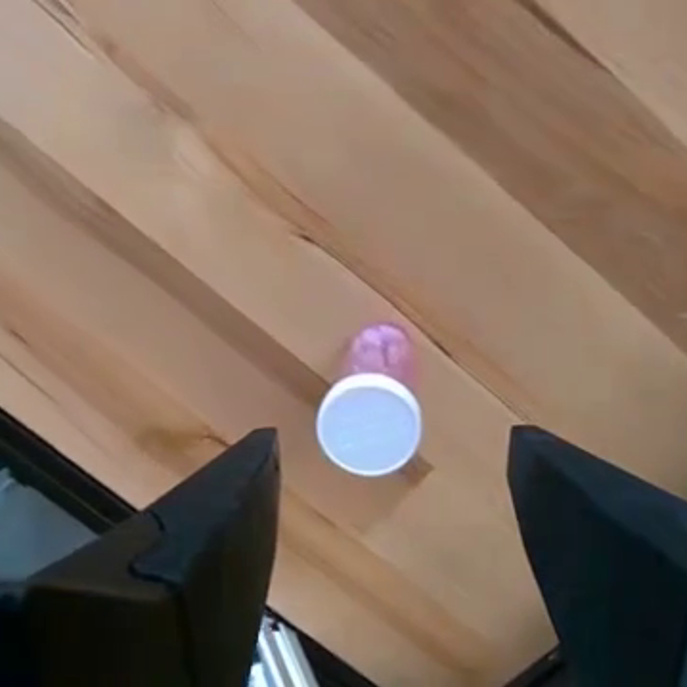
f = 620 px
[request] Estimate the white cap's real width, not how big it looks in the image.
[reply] 26 mm
